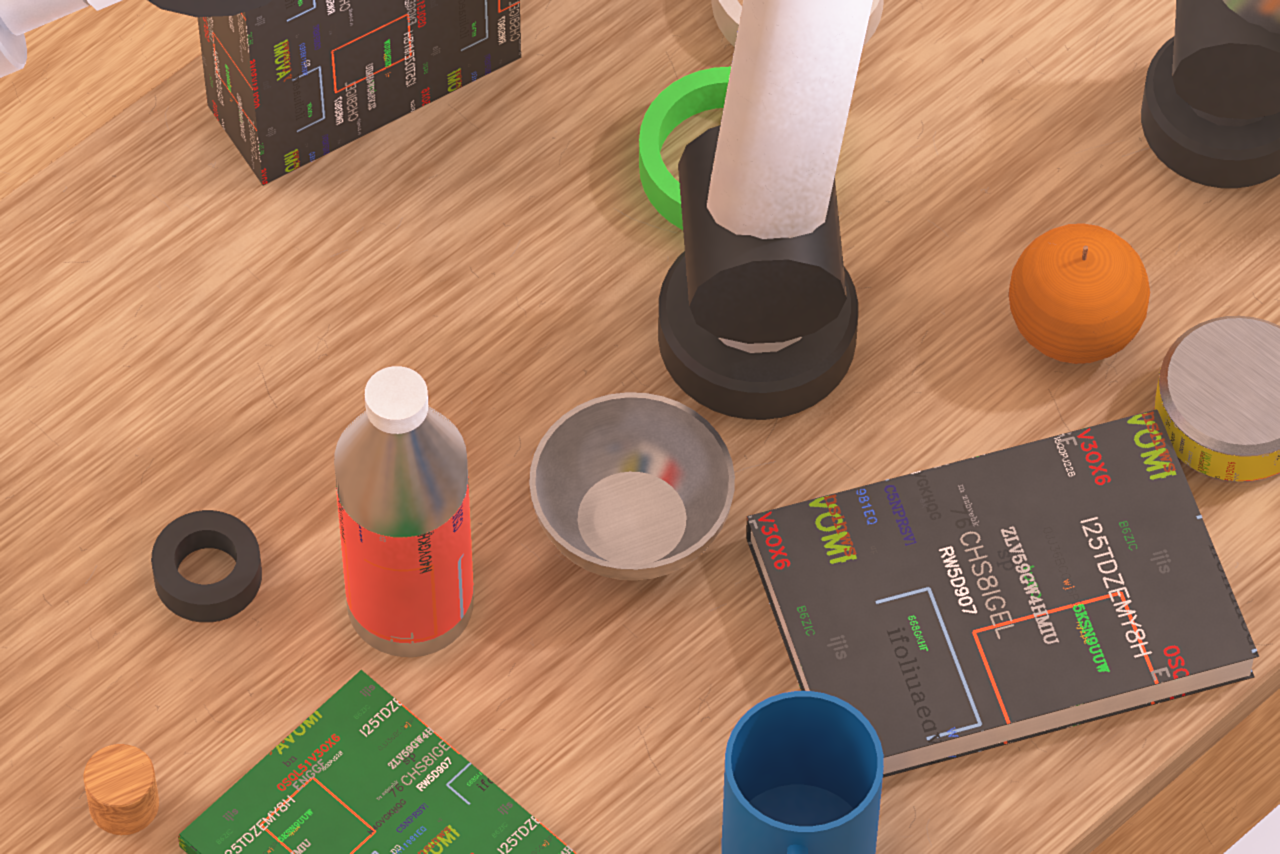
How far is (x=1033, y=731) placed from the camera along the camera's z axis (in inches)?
104.84

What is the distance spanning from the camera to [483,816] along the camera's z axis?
2.627 meters

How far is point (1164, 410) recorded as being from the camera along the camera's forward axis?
273.2cm

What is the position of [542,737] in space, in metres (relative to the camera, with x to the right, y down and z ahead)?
(-0.049, 0.156, 2.664)

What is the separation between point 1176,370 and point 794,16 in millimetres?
360

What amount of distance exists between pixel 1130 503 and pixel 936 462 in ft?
0.350

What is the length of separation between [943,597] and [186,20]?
3.815ft

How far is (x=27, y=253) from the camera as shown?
2.813 m

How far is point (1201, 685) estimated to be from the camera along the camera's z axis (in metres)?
2.676

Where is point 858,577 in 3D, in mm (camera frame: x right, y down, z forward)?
(111, 76, 2686)

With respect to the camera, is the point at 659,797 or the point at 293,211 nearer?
the point at 659,797

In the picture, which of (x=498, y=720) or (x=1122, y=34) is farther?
(x=1122, y=34)

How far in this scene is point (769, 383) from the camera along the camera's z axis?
107.57 inches

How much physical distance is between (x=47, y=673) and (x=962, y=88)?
59.7cm

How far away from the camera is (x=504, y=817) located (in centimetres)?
262.6

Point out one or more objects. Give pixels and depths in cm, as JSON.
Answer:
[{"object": "bowl", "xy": [632, 485], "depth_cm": 273.6}]

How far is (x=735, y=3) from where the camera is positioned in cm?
286.9
